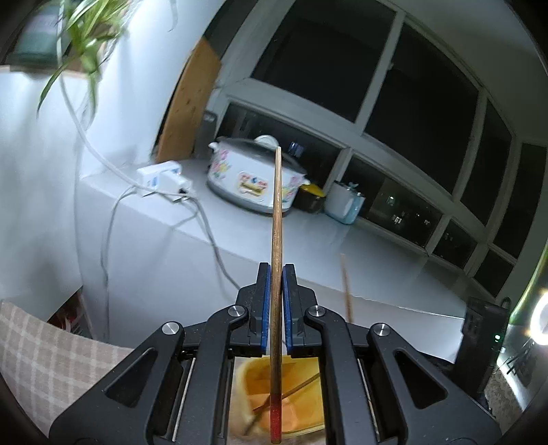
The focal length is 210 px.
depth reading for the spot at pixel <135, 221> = 0.307 metres
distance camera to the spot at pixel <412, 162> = 0.979 metres
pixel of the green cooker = green cooker not found
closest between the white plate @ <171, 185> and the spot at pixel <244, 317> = not visible
